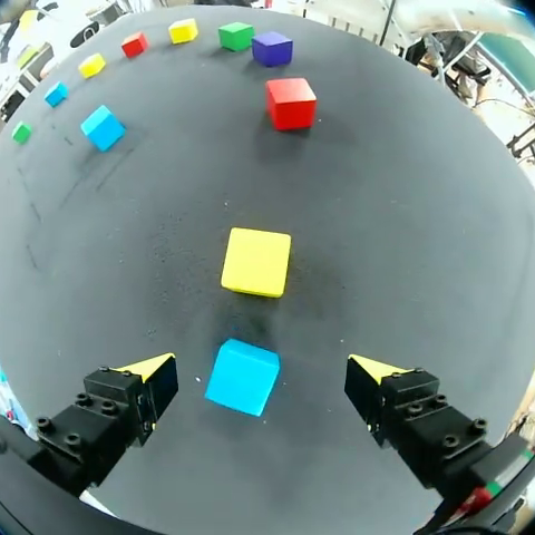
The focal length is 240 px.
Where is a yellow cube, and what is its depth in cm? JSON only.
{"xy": [258, 253], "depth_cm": 11.2}
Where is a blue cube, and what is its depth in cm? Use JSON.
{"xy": [245, 370], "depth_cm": 10.3}
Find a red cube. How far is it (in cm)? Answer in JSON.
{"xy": [290, 95], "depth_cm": 12.6}
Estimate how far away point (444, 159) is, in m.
0.146
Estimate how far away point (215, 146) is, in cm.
15.6
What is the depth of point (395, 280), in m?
0.135
